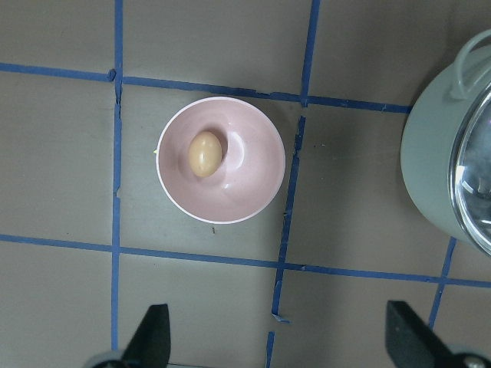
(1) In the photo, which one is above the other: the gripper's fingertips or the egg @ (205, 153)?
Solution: In the photo, the egg @ (205, 153) is above the gripper's fingertips.
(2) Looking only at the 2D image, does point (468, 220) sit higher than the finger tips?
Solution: Yes.
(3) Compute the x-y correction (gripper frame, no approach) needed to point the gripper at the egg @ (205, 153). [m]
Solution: To line the gripper up with the egg @ (205, 153) in its own frame, it should move 0.067 metres left and 0.064 metres up.
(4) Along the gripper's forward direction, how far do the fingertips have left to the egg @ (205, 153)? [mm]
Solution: The along-axis distance from the fingertips to the egg @ (205, 153) works out to 288 millimetres.
